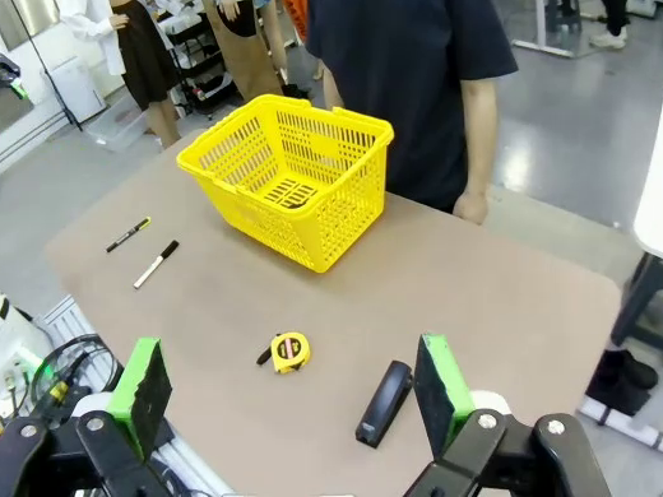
How much is the width of the yellow basket?
368 mm.
For the small yellow-and-black tape measure and the yellow basket, whose distance to the camera is larger?
The yellow basket.
